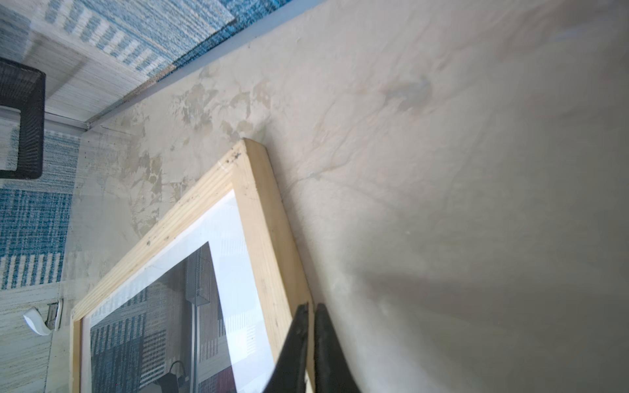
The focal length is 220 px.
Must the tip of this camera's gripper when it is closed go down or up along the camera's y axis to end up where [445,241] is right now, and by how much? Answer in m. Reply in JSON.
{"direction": "up", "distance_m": 0.032}

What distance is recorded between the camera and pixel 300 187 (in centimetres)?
13.6

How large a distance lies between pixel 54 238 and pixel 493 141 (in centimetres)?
86.6

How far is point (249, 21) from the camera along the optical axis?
21.4 cm

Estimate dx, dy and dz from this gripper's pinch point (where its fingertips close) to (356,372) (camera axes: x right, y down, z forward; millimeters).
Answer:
(23, 30, 12)

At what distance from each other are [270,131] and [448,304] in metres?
0.136

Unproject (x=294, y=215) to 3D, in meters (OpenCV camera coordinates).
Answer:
(-0.011, 0.012, 0.137)

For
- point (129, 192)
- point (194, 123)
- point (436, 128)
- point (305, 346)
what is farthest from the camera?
point (129, 192)

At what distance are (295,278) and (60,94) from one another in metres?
0.590

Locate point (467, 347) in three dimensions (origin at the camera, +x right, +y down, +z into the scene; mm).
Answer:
(59, 55, 84)

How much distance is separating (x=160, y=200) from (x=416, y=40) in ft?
0.883

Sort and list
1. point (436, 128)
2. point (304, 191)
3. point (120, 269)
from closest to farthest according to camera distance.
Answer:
point (436, 128) → point (304, 191) → point (120, 269)

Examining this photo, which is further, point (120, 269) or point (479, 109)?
point (120, 269)

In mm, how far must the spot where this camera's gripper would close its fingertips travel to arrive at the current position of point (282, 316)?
28

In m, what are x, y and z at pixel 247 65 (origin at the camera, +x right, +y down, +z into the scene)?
(-0.051, -0.097, 0.179)

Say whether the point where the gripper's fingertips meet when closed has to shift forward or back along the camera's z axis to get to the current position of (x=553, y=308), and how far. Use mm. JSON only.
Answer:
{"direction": "back", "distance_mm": 22}

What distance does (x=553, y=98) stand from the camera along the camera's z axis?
7.8cm

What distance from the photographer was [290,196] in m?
0.140

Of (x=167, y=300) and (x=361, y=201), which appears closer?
(x=361, y=201)

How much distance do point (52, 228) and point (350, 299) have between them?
800mm

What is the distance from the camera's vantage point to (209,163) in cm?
19.7

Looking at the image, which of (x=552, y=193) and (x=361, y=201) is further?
(x=361, y=201)

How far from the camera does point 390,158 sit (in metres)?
0.107

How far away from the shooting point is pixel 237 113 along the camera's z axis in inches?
7.10

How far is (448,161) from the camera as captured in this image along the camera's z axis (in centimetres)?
9.4

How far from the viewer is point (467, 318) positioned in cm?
8.5
